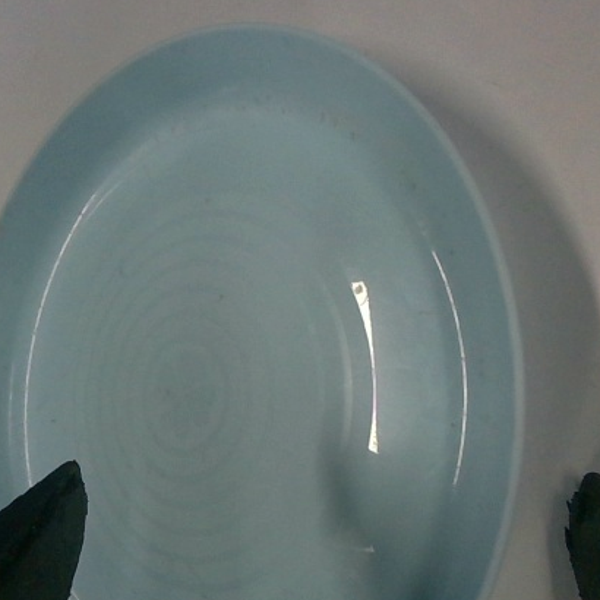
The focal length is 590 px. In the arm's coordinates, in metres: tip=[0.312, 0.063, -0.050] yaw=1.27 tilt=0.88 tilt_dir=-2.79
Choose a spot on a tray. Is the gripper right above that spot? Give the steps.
Tray: at (236, 370)
Where the gripper would land: (390, 479)
Gap right in the image ≈ -0.042 m
Gap up in the image ≈ 0.026 m
Image right, in the arm's axes = (cos(yaw), sin(yaw)) = (cos(1.27), sin(1.27)) = (0.296, 0.955)
Image up, in the arm's axes = (-sin(yaw), cos(yaw)) = (-0.955, 0.296)
Move = gap right × image right + gap up × image up = -0.042 × (0.296, 0.955) + 0.026 × (-0.955, 0.296) = (-0.037, -0.032) m
New position = tip + move = (0.312, 0.063) + (-0.037, -0.032) = (0.275, 0.031) m
Length of the move = √((-0.037)² + (-0.032)²) = 0.049 m
Lined up (within 0.02 m)? 0.049 ≥ 0.02, so no
